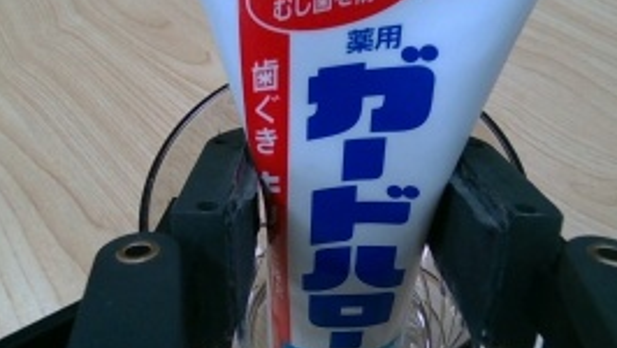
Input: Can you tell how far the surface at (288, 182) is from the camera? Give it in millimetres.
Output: 80 millimetres
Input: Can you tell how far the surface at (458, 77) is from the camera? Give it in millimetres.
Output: 68 millimetres
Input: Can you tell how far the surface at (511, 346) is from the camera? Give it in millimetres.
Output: 80 millimetres
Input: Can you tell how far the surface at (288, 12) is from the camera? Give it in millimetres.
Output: 61 millimetres
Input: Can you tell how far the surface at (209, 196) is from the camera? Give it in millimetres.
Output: 77 millimetres
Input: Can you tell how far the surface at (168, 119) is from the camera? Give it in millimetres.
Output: 247 millimetres
